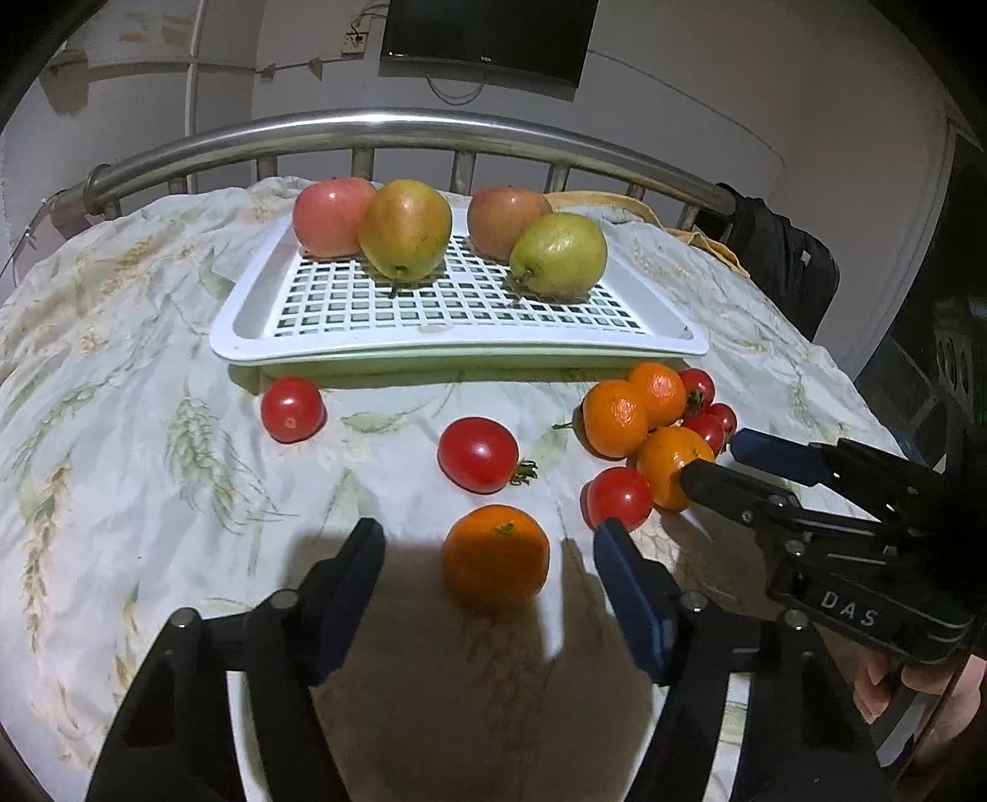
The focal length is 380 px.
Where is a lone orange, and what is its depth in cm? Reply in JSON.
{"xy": [496, 558], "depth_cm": 11.5}
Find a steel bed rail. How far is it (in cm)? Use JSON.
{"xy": [395, 126], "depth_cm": 36.1}
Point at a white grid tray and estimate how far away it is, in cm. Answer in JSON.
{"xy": [455, 347], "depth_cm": 17.5}
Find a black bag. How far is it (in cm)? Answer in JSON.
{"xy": [777, 259], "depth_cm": 57.3}
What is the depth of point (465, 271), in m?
0.291
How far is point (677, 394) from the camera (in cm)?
19.6
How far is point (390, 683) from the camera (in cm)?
9.8
